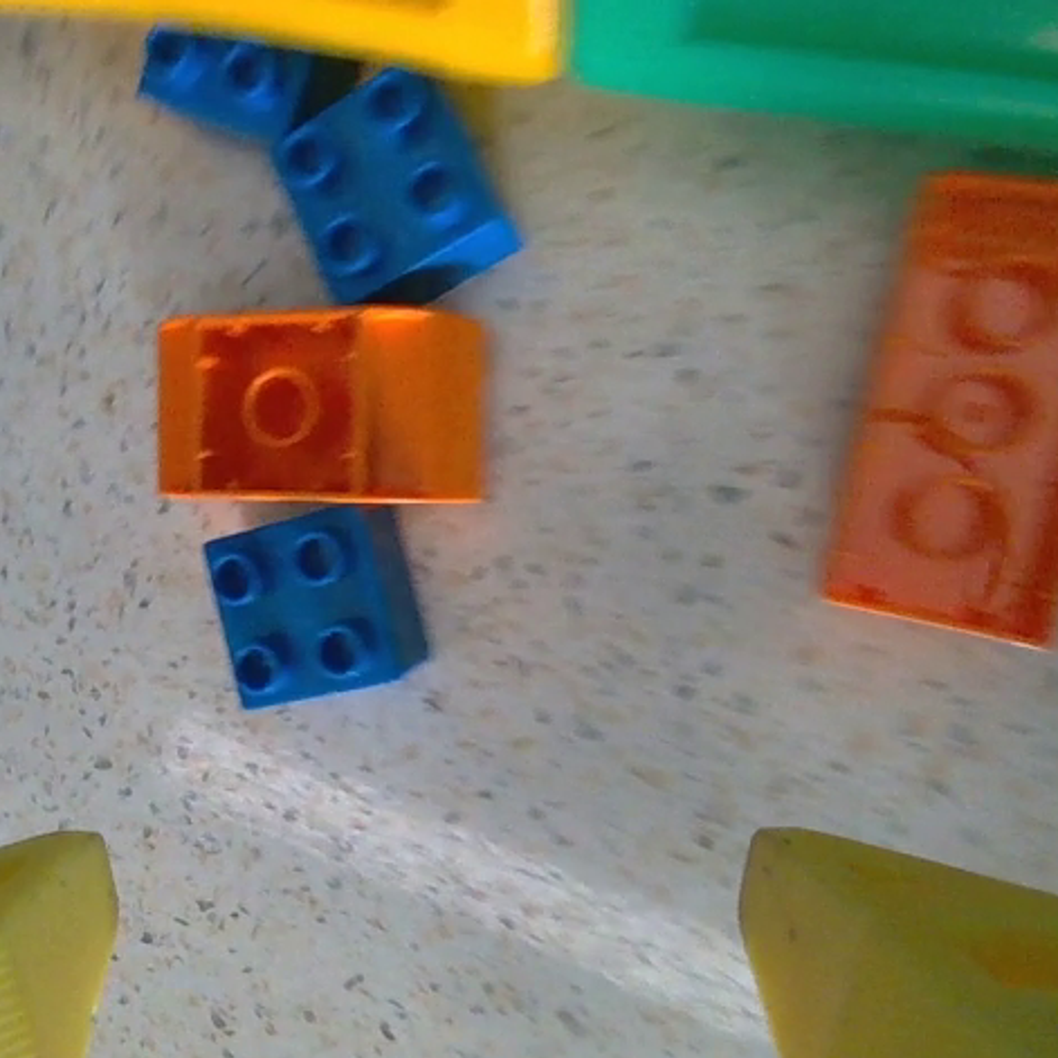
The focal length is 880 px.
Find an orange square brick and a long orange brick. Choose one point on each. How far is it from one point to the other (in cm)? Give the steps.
Orange square brick: pixel (320, 405), depth ≈ 14.7 cm
Long orange brick: pixel (967, 405), depth ≈ 12.9 cm
Offset across the image ≈ 9.8 cm
Depth offset = 14.7 − 12.9 = 1.8 cm
Distance = √(offset across the image² + depth offset²) = √(9.8² + 1.8²) = 10.0 cm
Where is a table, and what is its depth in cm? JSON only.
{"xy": [634, 742], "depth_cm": 15.7}
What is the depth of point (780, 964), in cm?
8.5
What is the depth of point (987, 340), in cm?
12.6
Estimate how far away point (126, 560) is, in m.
0.19
